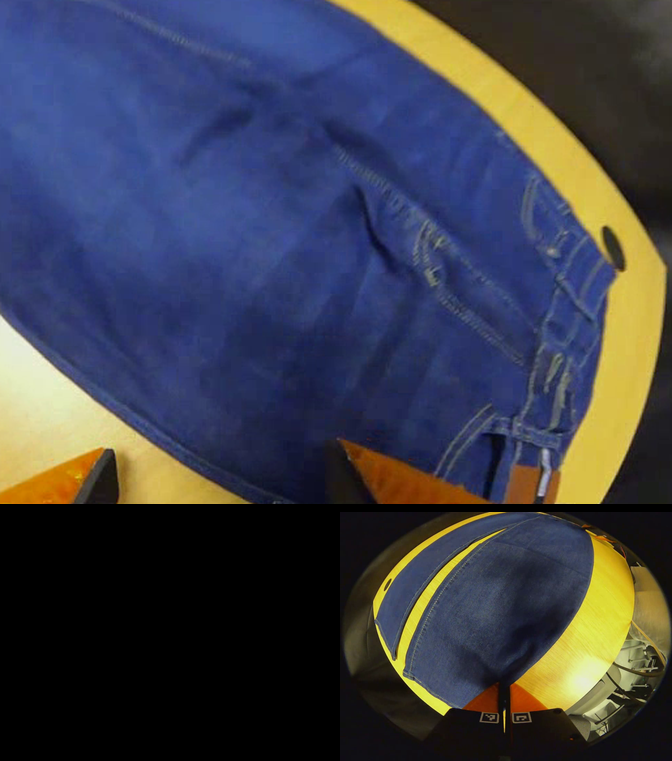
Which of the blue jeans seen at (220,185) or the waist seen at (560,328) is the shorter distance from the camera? The blue jeans
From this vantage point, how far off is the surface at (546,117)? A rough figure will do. 494 millimetres
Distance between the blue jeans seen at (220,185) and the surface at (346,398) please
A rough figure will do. 126 millimetres
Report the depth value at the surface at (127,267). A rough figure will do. 157 millimetres
